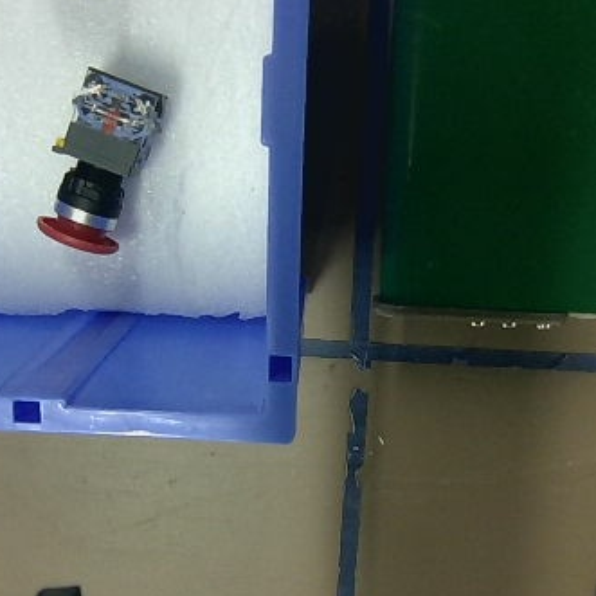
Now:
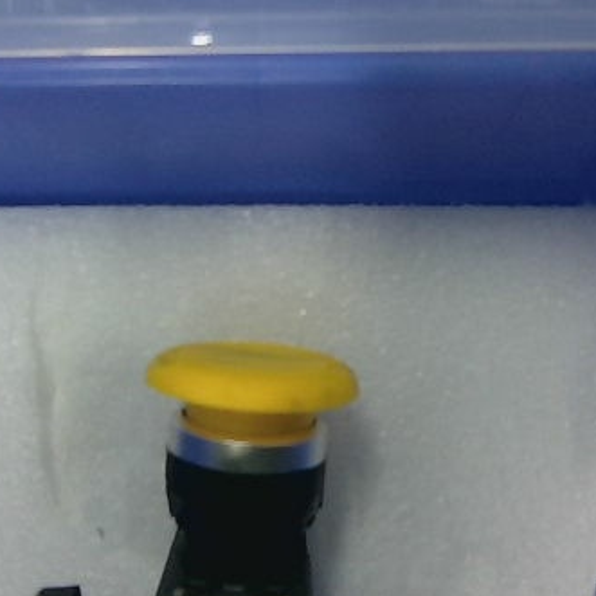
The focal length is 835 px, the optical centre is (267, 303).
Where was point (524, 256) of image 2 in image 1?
out of view
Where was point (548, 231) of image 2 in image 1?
out of view
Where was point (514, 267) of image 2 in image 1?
out of view
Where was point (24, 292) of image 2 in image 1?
out of view
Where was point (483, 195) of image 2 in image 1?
out of view
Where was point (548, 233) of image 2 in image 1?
out of view
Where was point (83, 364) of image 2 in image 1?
out of view
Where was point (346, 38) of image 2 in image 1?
out of view
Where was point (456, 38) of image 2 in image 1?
out of view
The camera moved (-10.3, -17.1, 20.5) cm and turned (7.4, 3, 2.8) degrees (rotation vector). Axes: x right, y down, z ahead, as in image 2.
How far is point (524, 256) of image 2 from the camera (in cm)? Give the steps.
Same point in image 1: out of view, so can't triangulate
Depth ≈ 16.9 cm
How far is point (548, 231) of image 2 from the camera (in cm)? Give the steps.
Same point in image 1: out of view, so can't triangulate
Depth ≈ 16.8 cm
